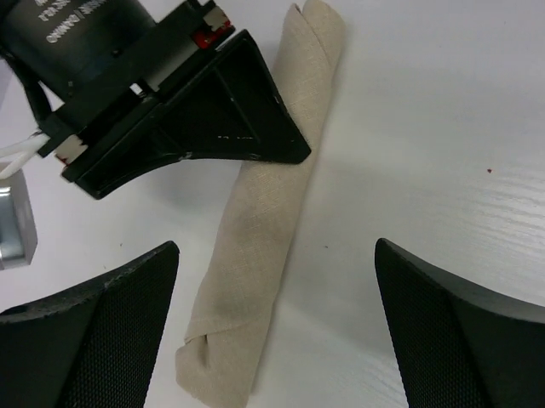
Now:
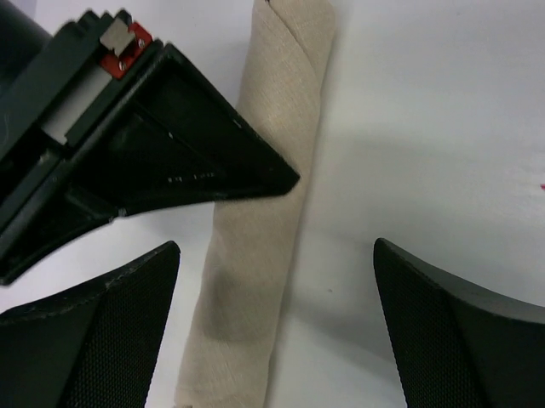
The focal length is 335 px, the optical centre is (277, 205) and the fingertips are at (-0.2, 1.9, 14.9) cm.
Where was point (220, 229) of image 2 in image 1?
[245, 184]
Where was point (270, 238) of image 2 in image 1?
[284, 196]
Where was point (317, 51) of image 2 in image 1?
[332, 56]
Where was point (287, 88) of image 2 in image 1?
[310, 80]
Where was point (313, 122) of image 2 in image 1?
[325, 110]
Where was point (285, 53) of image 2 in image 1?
[312, 53]
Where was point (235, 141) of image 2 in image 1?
[271, 114]
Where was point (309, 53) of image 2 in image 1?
[328, 57]
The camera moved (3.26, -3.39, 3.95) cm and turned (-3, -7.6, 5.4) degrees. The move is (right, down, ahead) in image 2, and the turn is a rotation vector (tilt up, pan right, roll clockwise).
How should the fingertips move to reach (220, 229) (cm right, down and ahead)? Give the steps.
Same point in image 1: (245, 184)
Lens distortion: small
Without the rotation = (245, 184) rotated by (3, 7.6, -5.4) degrees = (287, 167)
Parallax in x = 287 - 220 = 67 px
Pixels from centre = 287 - 277 = 10 px
Depth = (focal length * move right - pixels from centre * move ahead) / parallax = (335 * 3.26 - 10 * 3.95) / 67 = (1092.1 - 39.5) / 67 = 1052.6 / 67 = 15.7 cm
Right of the camera = (x - centre x) * depth / focal length = (220 - 277) * 15.7 / 335 = -2.7 cm
Down from the camera = (y - centre y) * depth / focal length = (229 - 205) * 15.7 / 335 = 1.1 cm
From the fingertips = (right, down, depth) - fingertips = (-2.7, 1.1, 15.7) - (-0.2, 1.9, 14.9) = (-2.5, -0.8, 0.8) cm
Between the fingers? maybe
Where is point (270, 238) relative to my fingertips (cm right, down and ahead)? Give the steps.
Same point in image 1: (284, 196)
Lens distortion: small
Without the rotation = (284, 196) rotated by (3, 7.6, -5.4) degrees = (327, 175)
Parallax in y = 175 - 238 = -63 px
Pixels from centre = 175 - 205 = -30 px
Depth = (focal length * move down - pixels from centre * move ahead) / parallax = (335 * (-3.39) - (-30) * 3.95) / (-63) = (-1135.65 - (-118.5)) / (-63) = -1017.15 / (-63) = 16.1 cm
Right of the camera = (x - centre x) * depth / focal length = (270 - 277) * 16.1 / 335 = -0.3 cm
Down from the camera = (y - centre y) * depth / focal length = (238 - 205) * 16.1 / 335 = 1.6 cm
From the fingertips = (right, down, depth) - fingertips = (-0.3, 1.6, 16.1) - (-0.2, 1.9, 14.9) = (-0.1, -0.3, 1.2) cm
Between the fingers? maybe
